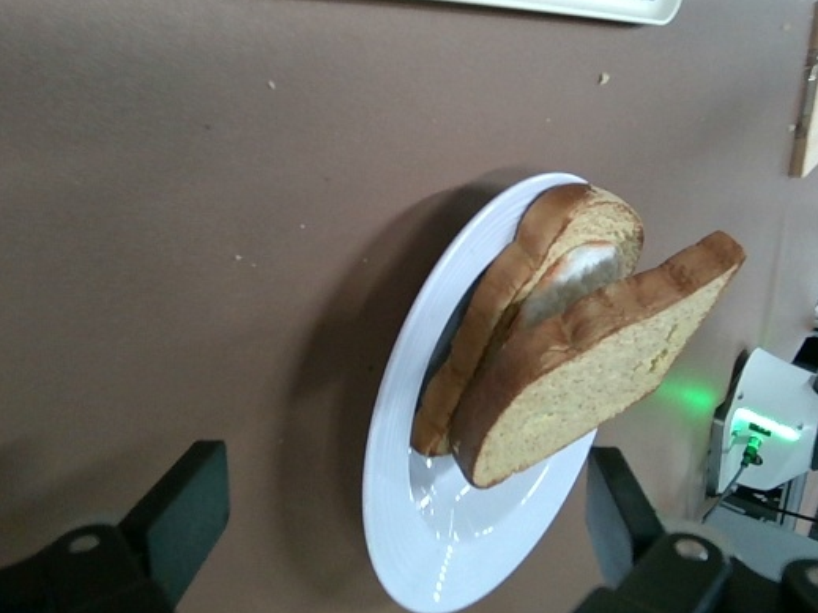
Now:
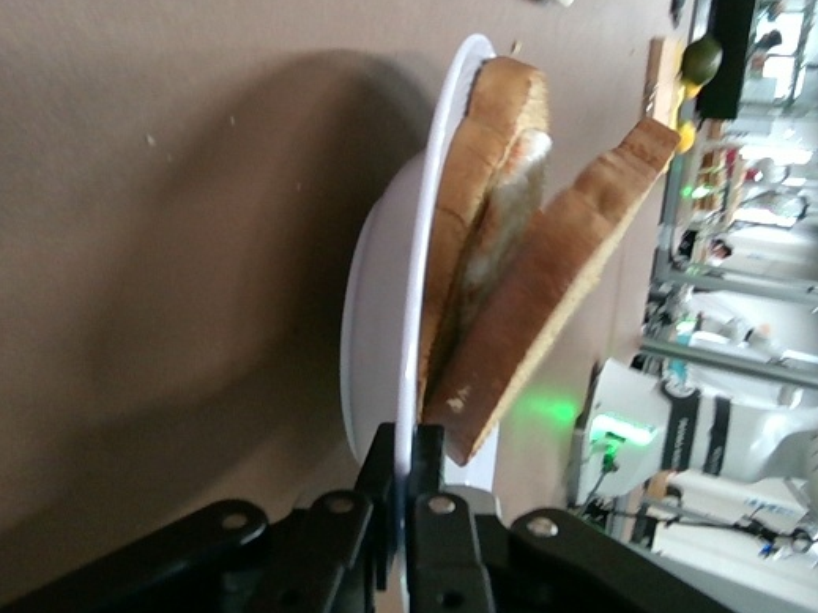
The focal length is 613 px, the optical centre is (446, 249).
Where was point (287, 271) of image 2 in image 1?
[360, 327]
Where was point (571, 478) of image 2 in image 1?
[710, 466]
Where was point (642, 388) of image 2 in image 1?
[792, 382]
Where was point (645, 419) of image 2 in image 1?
[792, 416]
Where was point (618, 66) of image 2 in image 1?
[760, 50]
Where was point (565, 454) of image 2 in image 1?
[700, 442]
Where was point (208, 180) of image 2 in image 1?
[288, 274]
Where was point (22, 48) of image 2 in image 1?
[149, 223]
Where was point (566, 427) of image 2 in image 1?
[702, 416]
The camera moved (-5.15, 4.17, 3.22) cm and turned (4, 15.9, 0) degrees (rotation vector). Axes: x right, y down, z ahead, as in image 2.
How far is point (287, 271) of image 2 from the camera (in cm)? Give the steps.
Match in image 1: (360, 327)
Lens distortion: small
With the camera's turn undone = (360, 327) rotated by (-4, -15.9, 0) degrees = (172, 380)
Parallax in x = 172 - 287 = -115 px
Pixels from centre = 172 - 446 = -274 px
Depth = (focal length · move right - pixels from centre · move ahead) / parallax = (613 · (-5.15) - (-274) · 3.22) / (-115) = (-3156.95 - (-882.28)) / (-115) = -2274.67 / (-115) = 19.8 cm
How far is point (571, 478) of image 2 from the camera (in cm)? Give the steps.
Match in image 1: (710, 466)
Lens distortion: small
With the camera's turn undone = (710, 466) rotated by (-4, -15.9, 0) degrees = (530, 497)
Parallax in x = 530 - 571 = -41 px
Pixels from centre = 530 - 446 = 84 px
Depth = (focal length · move right - pixels from centre · move ahead) / parallax = (613 · (-5.15) - 84 · 3.22) / (-41) = (-3156.95 - 270.48) / (-41) = -3427.43 / (-41) = 83.6 cm
